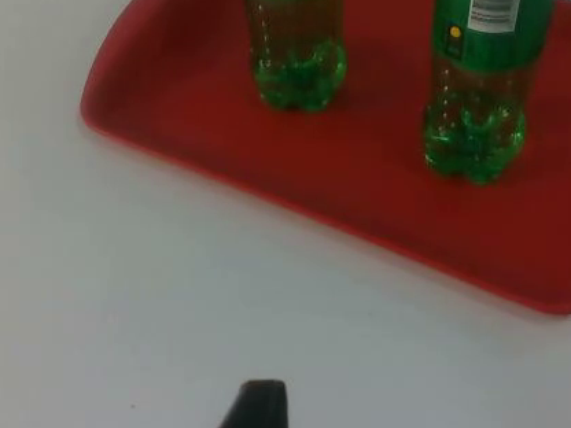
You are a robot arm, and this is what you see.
Input: between the spot at pixel (205, 405) and the spot at pixel (78, 43) which is further from camera
Options: the spot at pixel (78, 43) | the spot at pixel (205, 405)
Output: the spot at pixel (78, 43)
Input: the spot at pixel (62, 170) further than 200 millimetres from cam
Options: Yes | No
Output: Yes
Input: Along the viewing direction, how far away is the spot at pixel (437, 281)?
Options: 467 millimetres | 327 millimetres | 665 millimetres | 949 millimetres
Output: 467 millimetres
Input: how far between the spot at pixel (205, 405) and the spot at pixel (78, 43)
Options: 310 millimetres | 149 millimetres | 72 millimetres
Output: 310 millimetres
Input: How much distance separates the camera from the spot at pixel (216, 158)?
Options: 2124 millimetres | 533 millimetres | 1064 millimetres
Output: 533 millimetres
Input: Which sits in front relative to the camera, the spot at pixel (179, 166) or the spot at pixel (105, 398)?
Options: the spot at pixel (105, 398) | the spot at pixel (179, 166)
Output: the spot at pixel (105, 398)
Input: How far are the spot at pixel (216, 158) and the spot at pixel (437, 281) from each other?
Options: 261 millimetres | 162 millimetres | 101 millimetres
Output: 162 millimetres
Input: Measure how far the spot at pixel (179, 166) and the spot at pixel (62, 170) are from each other.
Options: 75 millimetres | 373 millimetres | 128 millimetres | 218 millimetres
Output: 75 millimetres
